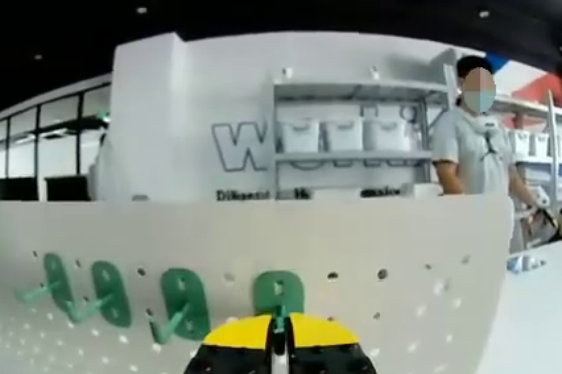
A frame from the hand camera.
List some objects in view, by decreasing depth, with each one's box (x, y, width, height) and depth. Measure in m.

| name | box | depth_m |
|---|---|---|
| black monitor | [46, 175, 44, 26] | 2.793 |
| metal shelf | [274, 79, 175, 24] | 2.176 |
| metal shelf | [274, 150, 157, 13] | 1.994 |
| white storage bin | [280, 120, 39, 33] | 1.987 |
| white storage bin | [322, 119, 41, 32] | 1.976 |
| white storage bin | [363, 119, 49, 32] | 1.946 |
| green plastic hook | [252, 270, 53, 62] | 0.135 |

